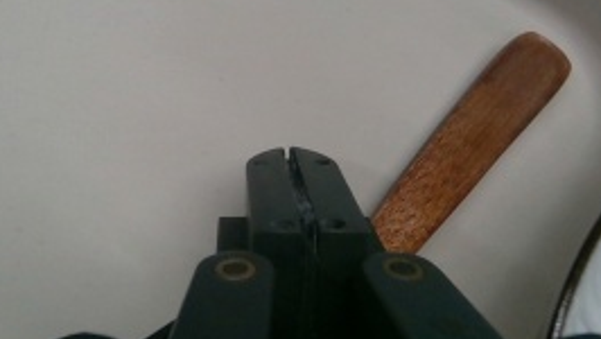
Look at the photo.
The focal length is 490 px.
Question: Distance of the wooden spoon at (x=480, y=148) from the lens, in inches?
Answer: It's roughly 4.6 in from the lens.

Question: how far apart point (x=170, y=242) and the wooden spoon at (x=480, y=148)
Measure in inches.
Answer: roughly 2.9 in

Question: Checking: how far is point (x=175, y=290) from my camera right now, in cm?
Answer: I'd say 10.7 cm.

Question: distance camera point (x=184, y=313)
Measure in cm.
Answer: I'd estimate 6.0 cm.

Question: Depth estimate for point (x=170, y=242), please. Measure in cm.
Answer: That's 11.0 cm.

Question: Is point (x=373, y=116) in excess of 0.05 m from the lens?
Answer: yes

